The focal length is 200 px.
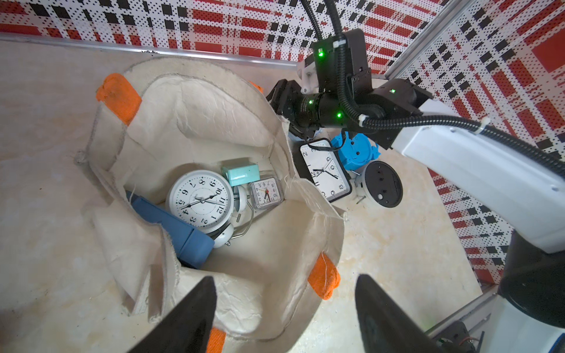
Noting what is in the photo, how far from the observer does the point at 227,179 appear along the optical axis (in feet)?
1.273

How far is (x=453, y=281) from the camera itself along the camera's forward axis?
0.528 meters

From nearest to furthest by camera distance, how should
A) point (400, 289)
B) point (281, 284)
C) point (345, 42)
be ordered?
point (345, 42), point (281, 284), point (400, 289)

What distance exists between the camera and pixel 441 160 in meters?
0.223

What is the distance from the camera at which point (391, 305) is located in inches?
2.85

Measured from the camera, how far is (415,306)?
1.526ft

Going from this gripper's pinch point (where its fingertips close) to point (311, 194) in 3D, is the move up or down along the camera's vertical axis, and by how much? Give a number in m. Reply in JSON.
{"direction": "up", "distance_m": 0.026}

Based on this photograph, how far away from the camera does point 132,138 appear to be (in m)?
0.205

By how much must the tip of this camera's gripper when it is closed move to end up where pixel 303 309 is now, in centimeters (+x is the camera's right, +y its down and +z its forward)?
(2.3, 10.5, 14.9)

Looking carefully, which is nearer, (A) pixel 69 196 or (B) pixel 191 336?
(B) pixel 191 336

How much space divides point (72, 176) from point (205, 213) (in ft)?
0.756

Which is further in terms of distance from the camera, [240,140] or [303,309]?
[240,140]

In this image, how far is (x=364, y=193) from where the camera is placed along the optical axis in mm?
493

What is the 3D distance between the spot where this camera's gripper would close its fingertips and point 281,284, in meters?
0.225

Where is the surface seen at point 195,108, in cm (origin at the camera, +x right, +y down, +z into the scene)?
(-12.8, -8.9, 28.3)

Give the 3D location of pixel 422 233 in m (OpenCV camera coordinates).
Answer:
(0.382, 0.153, 0.551)

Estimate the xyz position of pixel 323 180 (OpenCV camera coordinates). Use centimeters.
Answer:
(8.9, 1.3, 46.5)

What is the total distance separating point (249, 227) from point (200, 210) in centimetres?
9.4

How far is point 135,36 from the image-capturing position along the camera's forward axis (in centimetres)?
47.3

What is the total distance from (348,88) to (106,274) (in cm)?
44.0

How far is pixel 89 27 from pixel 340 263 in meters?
0.734

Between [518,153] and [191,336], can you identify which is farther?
[518,153]

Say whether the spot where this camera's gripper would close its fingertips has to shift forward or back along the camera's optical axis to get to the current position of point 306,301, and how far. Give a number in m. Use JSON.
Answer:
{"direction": "forward", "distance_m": 0.151}

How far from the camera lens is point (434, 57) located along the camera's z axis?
2.193 feet

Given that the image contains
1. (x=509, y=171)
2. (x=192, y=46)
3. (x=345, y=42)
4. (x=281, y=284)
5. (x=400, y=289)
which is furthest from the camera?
(x=192, y=46)

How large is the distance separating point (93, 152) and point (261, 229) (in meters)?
0.287

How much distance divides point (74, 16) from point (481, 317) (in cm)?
115.7
